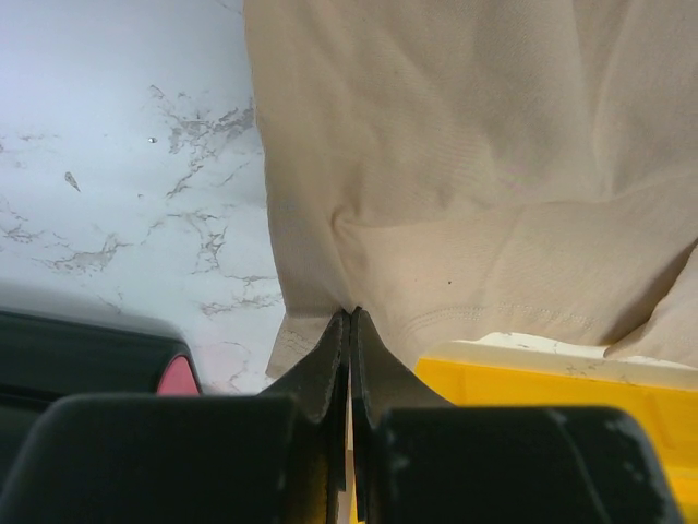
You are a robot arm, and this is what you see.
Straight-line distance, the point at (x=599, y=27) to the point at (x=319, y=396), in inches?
It comes to 6.3 in.
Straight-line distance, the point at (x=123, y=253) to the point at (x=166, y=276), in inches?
It comes to 1.1 in.
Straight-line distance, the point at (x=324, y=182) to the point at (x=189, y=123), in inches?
It comes to 2.7 in.
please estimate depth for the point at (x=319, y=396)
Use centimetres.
Estimated at 7.7 cm.
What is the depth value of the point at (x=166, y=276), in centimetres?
Looks like 27.4 cm.
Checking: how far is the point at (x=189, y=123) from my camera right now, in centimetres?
19.6 cm.
